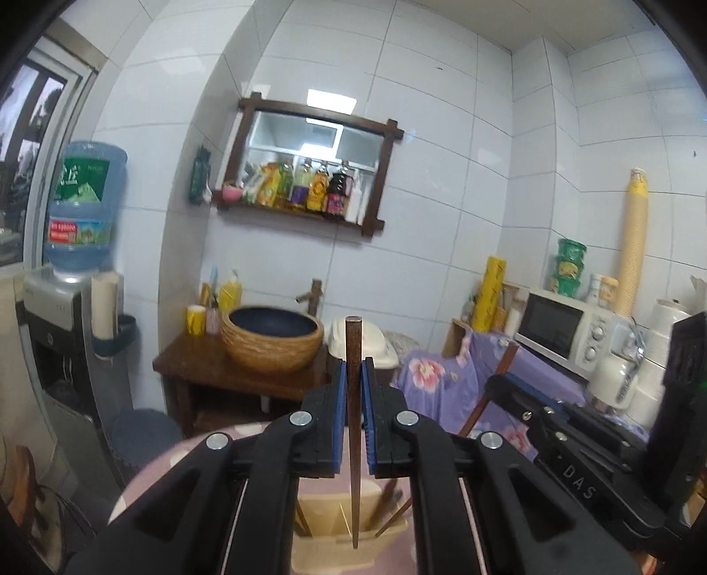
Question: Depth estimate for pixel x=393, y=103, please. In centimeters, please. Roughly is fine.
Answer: 108 cm

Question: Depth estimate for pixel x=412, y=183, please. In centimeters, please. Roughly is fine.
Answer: 119 cm

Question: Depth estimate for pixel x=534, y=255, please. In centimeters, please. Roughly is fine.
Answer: 108 cm

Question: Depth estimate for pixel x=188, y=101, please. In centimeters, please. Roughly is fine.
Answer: 59 cm

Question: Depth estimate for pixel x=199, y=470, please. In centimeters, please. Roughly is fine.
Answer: 5 cm

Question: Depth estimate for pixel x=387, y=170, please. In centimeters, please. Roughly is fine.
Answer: 113 cm

